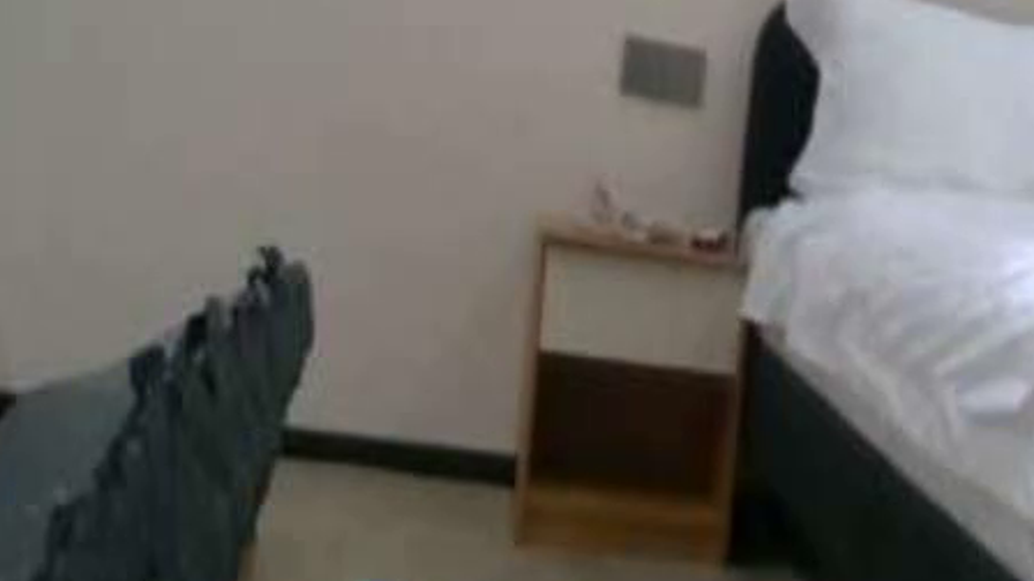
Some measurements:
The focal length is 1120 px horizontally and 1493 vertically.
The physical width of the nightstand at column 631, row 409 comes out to 1.3 feet.
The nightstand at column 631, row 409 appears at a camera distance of 6.9 feet.
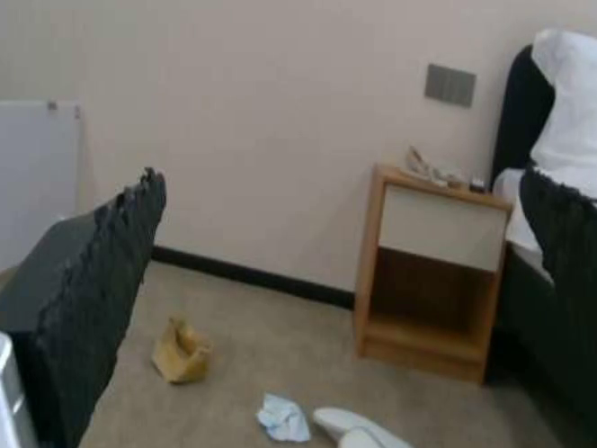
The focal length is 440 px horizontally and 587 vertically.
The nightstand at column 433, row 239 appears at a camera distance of 4.3 feet.
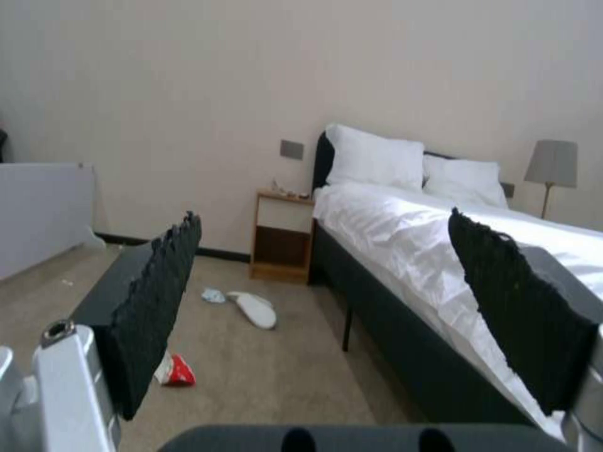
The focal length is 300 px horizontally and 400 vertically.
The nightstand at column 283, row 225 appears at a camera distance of 6.6 feet.
